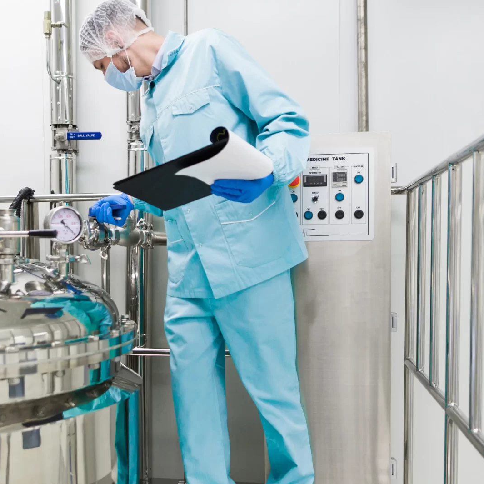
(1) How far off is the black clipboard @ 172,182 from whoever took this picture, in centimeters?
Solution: It's roughly 220.7 cm from the lens.
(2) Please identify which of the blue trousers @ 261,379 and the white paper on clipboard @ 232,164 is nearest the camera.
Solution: The white paper on clipboard.
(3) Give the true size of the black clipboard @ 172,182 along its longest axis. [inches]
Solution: My estimate is 11.9 in.
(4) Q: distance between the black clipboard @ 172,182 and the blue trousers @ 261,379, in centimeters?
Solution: Close to 74.6 cm.
